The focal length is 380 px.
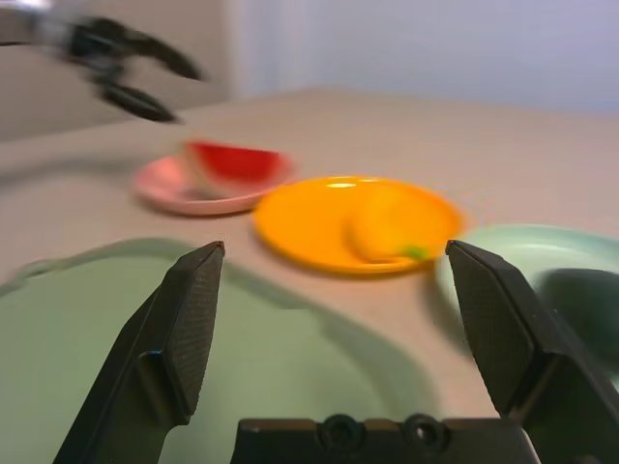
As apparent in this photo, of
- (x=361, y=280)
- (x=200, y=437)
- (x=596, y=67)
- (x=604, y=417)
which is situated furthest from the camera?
(x=596, y=67)

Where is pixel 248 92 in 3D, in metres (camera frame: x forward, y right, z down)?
(1.108, -0.164, -0.407)

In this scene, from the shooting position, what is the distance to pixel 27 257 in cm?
33.8

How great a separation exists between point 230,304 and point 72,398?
4.27 inches

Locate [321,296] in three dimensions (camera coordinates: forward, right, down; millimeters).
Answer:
(286, 13, 49)

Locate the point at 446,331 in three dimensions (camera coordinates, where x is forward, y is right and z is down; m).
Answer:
(0.253, 0.095, 0.066)

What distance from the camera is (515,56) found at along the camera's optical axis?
774mm

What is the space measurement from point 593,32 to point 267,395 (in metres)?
0.86

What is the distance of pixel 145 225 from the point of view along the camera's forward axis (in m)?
0.39

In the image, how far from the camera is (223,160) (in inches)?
17.66

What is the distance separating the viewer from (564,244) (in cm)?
30.8

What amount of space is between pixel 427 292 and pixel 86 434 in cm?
26.1

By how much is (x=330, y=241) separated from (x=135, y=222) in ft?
0.68

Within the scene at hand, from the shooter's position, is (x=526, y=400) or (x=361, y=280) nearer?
(x=526, y=400)

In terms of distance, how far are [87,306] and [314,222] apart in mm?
204

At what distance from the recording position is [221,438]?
0.609ft

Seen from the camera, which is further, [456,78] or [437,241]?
[456,78]

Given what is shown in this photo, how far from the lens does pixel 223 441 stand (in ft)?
0.60

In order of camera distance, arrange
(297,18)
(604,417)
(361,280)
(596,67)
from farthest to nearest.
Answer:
(297,18) > (596,67) > (361,280) > (604,417)

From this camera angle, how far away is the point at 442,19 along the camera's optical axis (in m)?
0.83

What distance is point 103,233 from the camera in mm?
379

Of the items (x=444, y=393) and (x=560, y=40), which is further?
(x=560, y=40)

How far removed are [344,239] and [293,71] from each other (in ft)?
2.86
